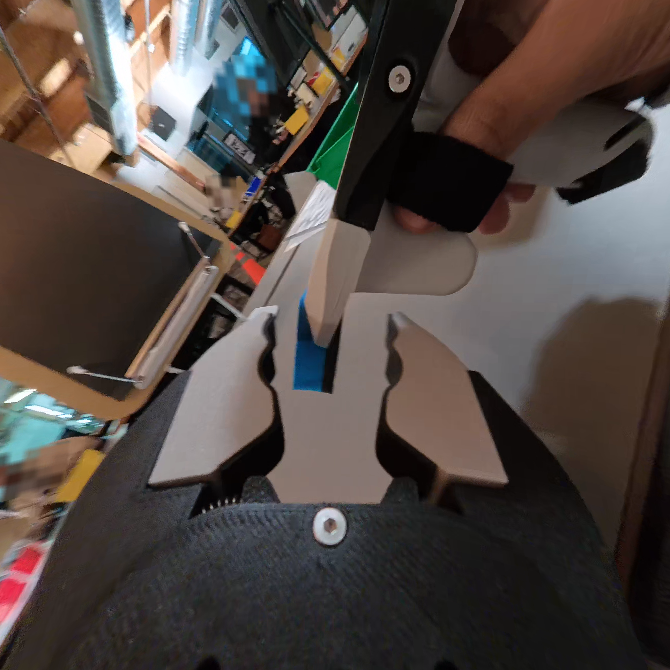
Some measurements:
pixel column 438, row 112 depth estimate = 9.0 cm
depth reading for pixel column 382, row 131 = 7.7 cm
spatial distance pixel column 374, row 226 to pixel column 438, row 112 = 4.1 cm
